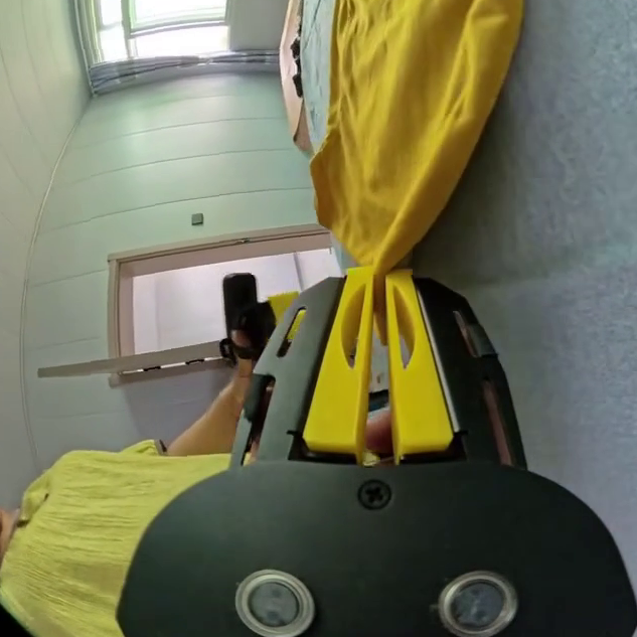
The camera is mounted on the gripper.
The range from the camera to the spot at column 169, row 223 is 222.2 cm.
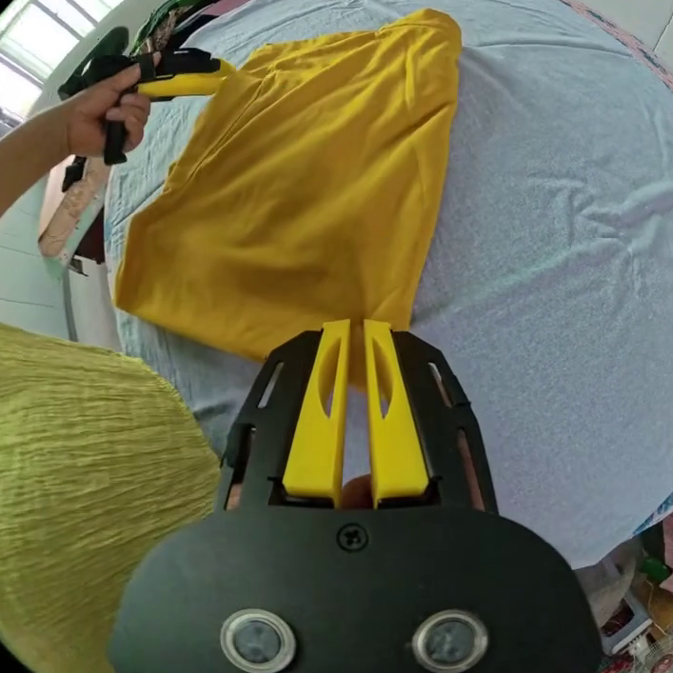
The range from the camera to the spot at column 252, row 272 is 21.5 cm.
